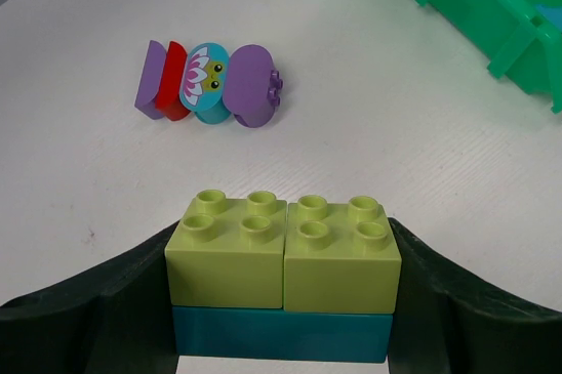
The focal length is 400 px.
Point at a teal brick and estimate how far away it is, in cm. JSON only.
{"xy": [212, 332], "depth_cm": 11.4}
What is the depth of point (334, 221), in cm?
12.0
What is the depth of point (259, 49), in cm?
33.3
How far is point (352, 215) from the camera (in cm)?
12.2
